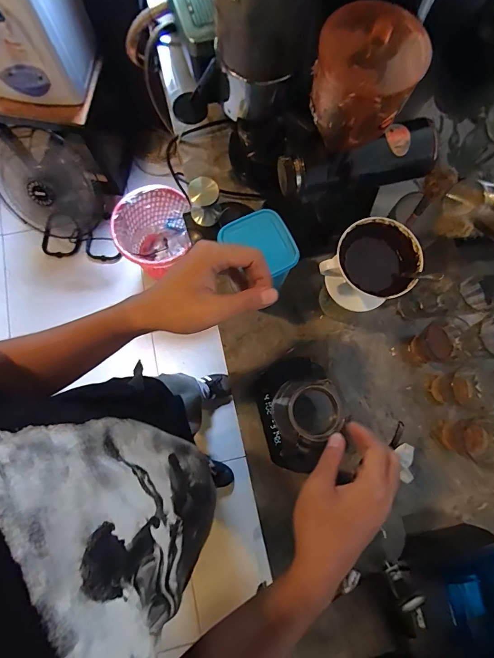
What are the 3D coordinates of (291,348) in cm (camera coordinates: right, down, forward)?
(7.9, 3.6, 61.8)

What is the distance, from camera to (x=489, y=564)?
0.464 meters

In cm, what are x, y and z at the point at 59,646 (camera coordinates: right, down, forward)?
(-9.5, 16.2, 17.6)

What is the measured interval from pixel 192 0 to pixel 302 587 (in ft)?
2.679

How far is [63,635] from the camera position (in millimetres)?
180

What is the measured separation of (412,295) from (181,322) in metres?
0.470

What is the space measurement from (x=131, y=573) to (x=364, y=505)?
0.198 meters

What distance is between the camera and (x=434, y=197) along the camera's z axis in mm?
502

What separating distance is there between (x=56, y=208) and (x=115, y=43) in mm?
651

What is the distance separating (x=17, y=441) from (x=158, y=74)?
0.863 metres

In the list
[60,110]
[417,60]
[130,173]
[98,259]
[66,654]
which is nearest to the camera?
[66,654]

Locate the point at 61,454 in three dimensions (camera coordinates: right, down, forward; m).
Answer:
(-0.127, 0.086, 0.237)

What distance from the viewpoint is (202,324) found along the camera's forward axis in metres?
0.331

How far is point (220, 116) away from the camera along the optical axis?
689 millimetres

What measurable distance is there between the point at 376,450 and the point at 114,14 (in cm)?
161.9

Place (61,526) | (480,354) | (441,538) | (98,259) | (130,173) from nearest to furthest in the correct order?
1. (61,526)
2. (441,538)
3. (480,354)
4. (98,259)
5. (130,173)

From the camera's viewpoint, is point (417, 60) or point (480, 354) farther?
point (480, 354)

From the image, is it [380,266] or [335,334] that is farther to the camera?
[335,334]

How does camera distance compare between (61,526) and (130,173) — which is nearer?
(61,526)

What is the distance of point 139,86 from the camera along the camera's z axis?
4.790ft

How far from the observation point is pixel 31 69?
3.917 feet

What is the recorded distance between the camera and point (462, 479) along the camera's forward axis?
1.860 feet

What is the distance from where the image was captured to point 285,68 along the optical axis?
17.83 inches
